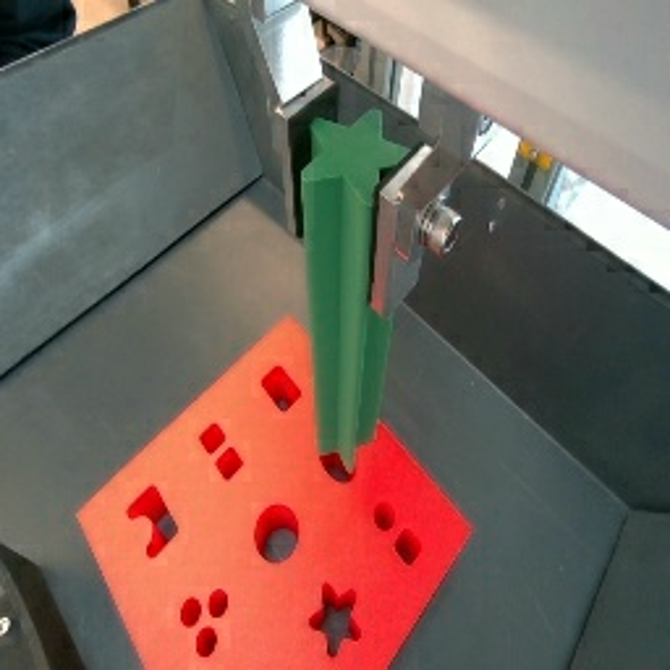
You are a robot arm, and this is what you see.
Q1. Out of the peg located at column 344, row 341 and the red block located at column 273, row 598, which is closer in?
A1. the peg

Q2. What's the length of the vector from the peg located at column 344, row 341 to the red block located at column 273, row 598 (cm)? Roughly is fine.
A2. 20 centimeters

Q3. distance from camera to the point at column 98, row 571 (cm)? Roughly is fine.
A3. 35 centimeters

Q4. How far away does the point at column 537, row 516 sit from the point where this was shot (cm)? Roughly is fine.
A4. 38 centimeters

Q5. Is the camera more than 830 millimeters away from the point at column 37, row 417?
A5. no

